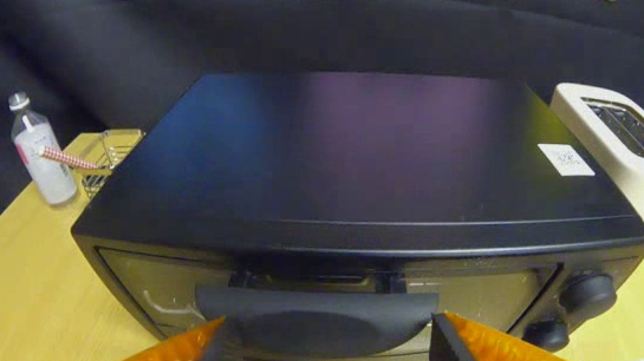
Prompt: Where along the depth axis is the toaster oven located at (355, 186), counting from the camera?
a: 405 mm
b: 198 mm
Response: b

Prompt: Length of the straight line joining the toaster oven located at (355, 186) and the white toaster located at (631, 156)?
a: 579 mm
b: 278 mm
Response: b

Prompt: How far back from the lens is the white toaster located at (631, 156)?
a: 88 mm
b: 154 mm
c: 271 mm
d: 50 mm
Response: c

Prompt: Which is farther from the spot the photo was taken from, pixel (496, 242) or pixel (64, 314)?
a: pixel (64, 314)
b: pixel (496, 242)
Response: a

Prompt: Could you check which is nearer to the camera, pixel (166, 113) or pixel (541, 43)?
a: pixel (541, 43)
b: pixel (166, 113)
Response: b

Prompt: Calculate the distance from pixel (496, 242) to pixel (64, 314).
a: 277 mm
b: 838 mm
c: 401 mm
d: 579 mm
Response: c

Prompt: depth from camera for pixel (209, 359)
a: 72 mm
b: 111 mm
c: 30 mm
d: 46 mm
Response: b

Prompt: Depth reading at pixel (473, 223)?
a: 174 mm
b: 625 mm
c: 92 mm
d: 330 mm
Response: a

